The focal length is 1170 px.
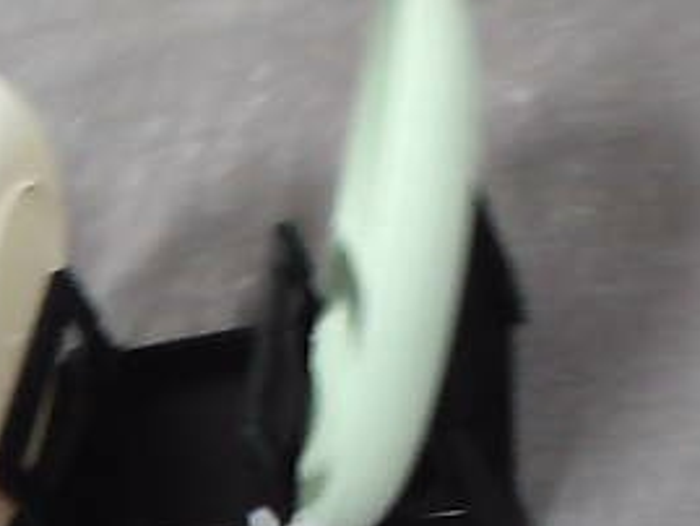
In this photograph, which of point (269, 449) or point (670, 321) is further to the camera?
point (670, 321)

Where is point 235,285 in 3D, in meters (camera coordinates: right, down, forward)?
(-0.053, 0.010, 0.543)

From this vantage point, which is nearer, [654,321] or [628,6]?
[654,321]

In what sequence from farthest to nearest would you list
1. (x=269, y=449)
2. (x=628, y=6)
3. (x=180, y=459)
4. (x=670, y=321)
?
(x=628, y=6), (x=180, y=459), (x=670, y=321), (x=269, y=449)

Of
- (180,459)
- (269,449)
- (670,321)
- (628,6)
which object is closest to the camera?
(269,449)

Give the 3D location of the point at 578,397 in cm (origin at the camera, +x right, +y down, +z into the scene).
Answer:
(8.3, 4.9, 43.1)

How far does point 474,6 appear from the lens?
0.618 metres

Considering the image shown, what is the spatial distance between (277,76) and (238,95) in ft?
0.077

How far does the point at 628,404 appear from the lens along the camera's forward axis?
422 millimetres

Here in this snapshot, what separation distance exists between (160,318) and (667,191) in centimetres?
23.2

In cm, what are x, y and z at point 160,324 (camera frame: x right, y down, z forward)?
(-8.9, 2.9, 54.4)

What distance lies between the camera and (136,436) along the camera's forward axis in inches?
19.47

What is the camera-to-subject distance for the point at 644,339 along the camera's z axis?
1.439 feet

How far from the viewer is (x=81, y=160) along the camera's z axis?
2.162 feet

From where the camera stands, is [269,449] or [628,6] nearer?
[269,449]

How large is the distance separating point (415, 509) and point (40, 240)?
176mm

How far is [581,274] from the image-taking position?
18.54 inches

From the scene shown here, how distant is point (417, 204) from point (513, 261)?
0.209 metres

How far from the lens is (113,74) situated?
27.88 inches

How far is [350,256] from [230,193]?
0.135 meters

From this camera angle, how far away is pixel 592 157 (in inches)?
20.18

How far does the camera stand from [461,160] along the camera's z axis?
0.990 feet

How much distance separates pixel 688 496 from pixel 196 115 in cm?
35.8
